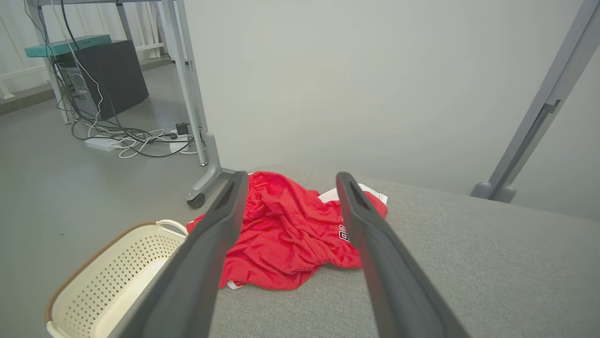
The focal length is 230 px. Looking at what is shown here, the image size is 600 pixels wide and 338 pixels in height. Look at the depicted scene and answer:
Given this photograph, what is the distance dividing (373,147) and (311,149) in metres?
0.21

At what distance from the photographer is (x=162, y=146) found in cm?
133.5

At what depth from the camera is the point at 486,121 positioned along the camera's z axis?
58.7 centimetres

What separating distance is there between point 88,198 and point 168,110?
1028 millimetres

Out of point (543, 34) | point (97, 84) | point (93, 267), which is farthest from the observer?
point (97, 84)

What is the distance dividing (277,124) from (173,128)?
105.9 cm

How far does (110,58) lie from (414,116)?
2005 mm

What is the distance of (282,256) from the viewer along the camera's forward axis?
0.29 m

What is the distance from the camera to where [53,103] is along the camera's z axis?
78.84 inches

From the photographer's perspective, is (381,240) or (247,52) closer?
(381,240)

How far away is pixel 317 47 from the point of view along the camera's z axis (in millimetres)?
627

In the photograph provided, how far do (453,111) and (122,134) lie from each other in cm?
176.8

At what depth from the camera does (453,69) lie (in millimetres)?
551

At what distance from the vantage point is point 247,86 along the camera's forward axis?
75.6cm

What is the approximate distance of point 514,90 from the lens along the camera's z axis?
0.53 m

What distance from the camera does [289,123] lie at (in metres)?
0.78

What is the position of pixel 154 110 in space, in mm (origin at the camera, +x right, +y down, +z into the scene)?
(-1167, -426, 1847)

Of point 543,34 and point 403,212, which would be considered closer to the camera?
point 403,212

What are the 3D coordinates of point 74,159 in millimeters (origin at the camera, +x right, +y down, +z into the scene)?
(-1250, -17, 1241)

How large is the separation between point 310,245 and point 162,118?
1.79 meters

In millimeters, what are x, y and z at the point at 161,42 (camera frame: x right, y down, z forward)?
(-2001, -1761, 3288)

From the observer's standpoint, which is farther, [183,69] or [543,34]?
[183,69]

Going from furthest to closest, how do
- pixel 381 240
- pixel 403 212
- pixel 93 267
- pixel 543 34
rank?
pixel 93 267, pixel 543 34, pixel 403 212, pixel 381 240
